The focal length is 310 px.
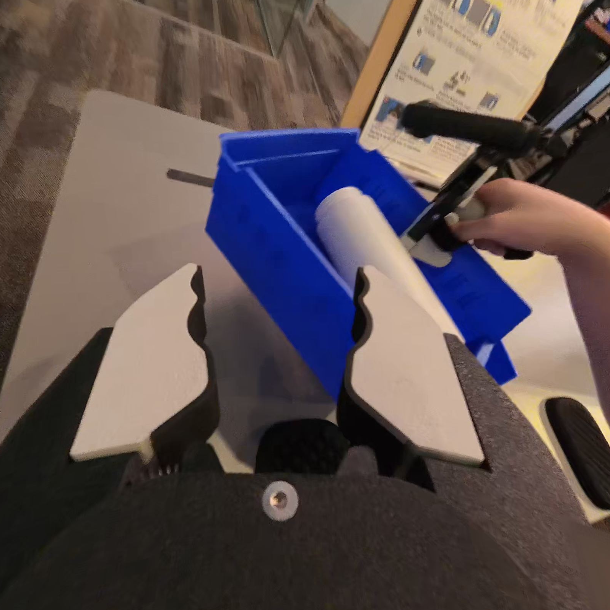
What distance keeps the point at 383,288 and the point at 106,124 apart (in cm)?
57.5

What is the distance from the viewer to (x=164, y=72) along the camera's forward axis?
1.72 m

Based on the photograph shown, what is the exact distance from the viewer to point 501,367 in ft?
1.12

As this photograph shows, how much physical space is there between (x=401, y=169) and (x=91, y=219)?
506 mm

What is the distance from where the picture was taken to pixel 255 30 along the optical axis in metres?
2.53

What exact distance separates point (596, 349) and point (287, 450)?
316 millimetres

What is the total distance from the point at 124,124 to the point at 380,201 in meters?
0.45

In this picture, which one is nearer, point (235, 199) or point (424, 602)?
point (424, 602)

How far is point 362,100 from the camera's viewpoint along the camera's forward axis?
0.46m

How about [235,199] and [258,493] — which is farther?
[235,199]

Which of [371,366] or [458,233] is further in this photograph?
[458,233]

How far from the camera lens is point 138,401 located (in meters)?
0.07

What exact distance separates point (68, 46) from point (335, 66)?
7.743 ft

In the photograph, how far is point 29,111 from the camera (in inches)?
46.80

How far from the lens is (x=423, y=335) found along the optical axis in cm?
9.3

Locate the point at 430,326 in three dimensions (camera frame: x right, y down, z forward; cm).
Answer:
(3.8, 0.6, 9.7)

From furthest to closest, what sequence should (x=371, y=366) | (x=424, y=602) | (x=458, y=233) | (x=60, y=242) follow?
(x=60, y=242)
(x=458, y=233)
(x=371, y=366)
(x=424, y=602)

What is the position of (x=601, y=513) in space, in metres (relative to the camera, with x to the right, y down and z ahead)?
(0.503, 0.350, 0.593)

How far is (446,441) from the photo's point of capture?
2.64 inches

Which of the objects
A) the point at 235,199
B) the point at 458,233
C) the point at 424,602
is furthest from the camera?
the point at 458,233

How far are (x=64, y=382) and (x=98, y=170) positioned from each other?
48.1 cm

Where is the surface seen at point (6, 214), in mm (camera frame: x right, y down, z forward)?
(-1045, -323, 983)

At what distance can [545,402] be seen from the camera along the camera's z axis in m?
0.67
